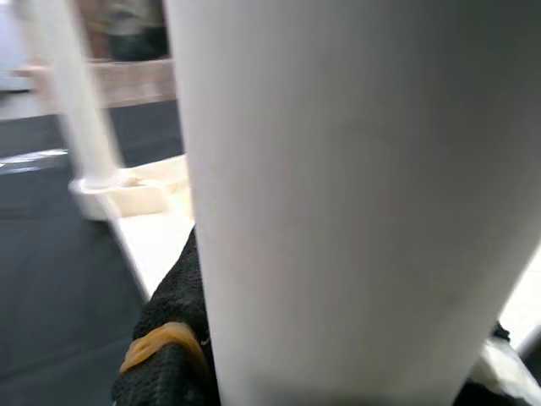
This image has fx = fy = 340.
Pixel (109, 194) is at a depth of 283 mm.
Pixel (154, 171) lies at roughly 329 mm from the camera.
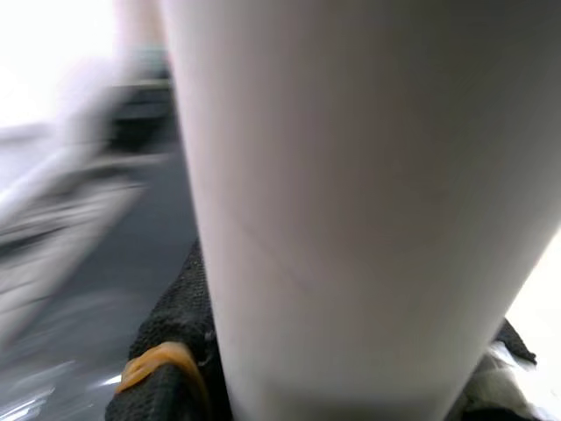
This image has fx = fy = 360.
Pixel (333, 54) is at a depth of 44 mm.
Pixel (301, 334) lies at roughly 61 mm from the camera.
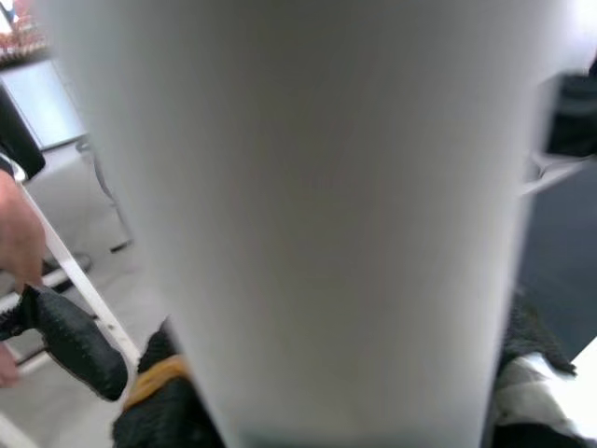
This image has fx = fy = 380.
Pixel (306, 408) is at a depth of 68 mm.
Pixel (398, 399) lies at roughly 68 mm from the camera.
